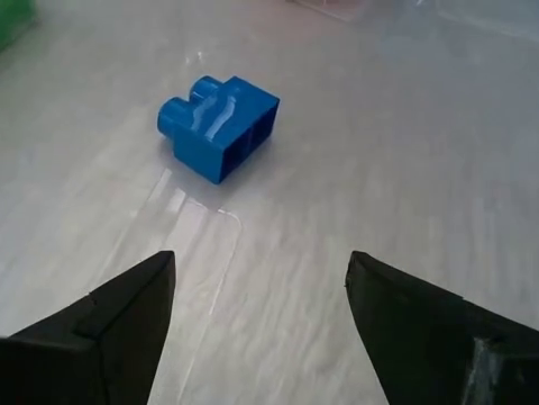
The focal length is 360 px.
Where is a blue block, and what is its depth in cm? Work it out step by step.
Position in the image: (217, 124)
Edges: (177, 158), (252, 85)
Span in the image = √((252 − 177)² + (158 − 85)²) = 105 px
True span ≈ 6.7 cm
Distance = focal length × true span / span in the image = 360 × 6.7 / 105 = 23.0 cm
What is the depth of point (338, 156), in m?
0.249
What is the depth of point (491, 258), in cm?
21.1
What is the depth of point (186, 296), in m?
0.182
